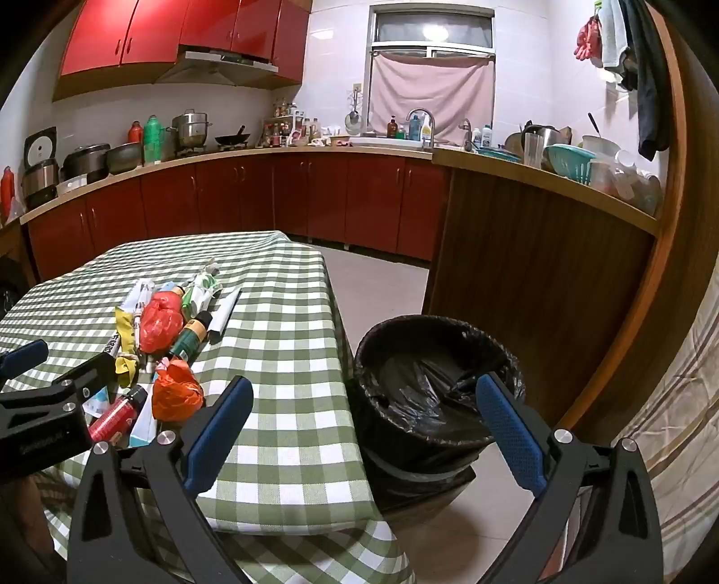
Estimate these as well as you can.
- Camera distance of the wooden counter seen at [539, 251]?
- Close to 51.9 centimetres.
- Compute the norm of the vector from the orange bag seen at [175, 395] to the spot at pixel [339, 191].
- They're about 184.1 centimetres apart.
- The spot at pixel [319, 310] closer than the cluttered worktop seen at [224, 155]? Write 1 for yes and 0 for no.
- 1
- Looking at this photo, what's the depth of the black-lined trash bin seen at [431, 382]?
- 40.4 centimetres, roughly.
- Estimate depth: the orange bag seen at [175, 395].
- Around 14.9 centimetres.
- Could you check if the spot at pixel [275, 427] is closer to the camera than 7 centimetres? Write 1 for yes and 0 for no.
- 0
